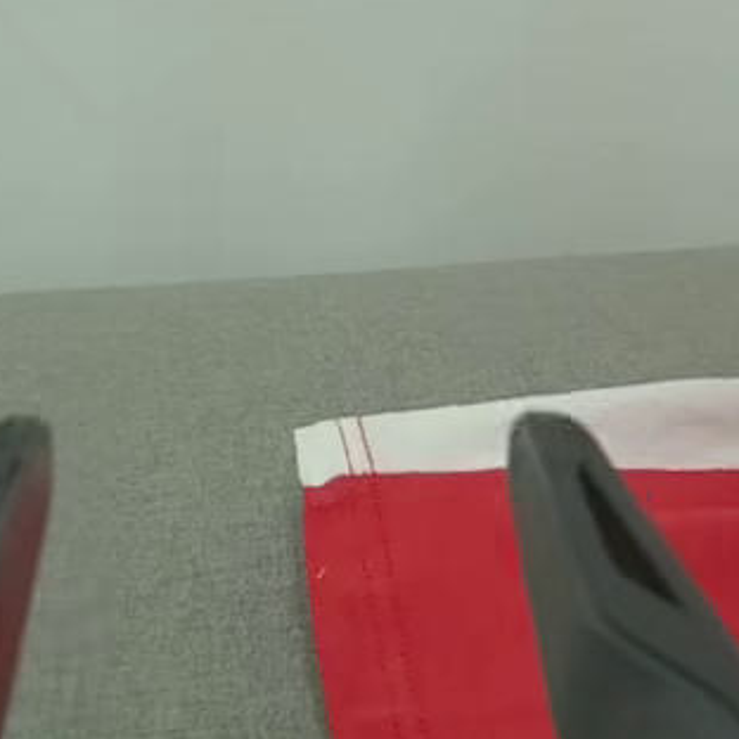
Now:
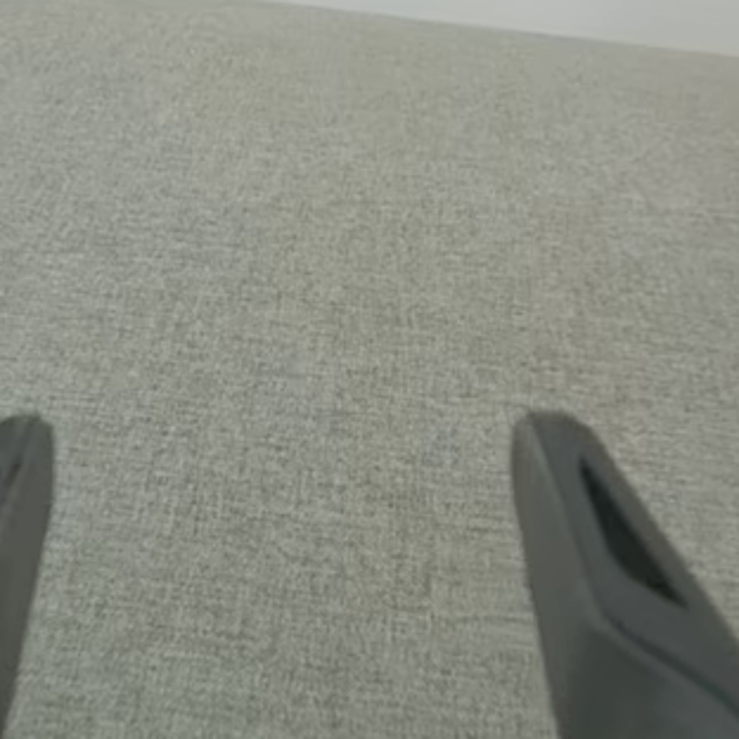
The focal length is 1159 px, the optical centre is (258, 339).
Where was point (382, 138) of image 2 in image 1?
[213, 475]
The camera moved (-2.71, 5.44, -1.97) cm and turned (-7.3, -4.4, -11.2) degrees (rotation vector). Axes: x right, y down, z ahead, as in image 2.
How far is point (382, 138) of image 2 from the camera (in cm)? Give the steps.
In image 1: (213, 475)
Lens distortion: small
Corrected for the turn = (213, 475) rotated by (7.3, 4.4, 11.2) degrees = (291, 325)
Disparity in y = 325 - 138 = 187 px
Pixels from centre = 325 - 339 = -14 px
Depth = (focal length * move down - pixels from centre * move ahead) / disparity = (1159 * 5.44 - (-14) * (-1.97)) / 187 = (6304.96 - 27.58) / 187 = 6277.38 / 187 = 33.6 cm
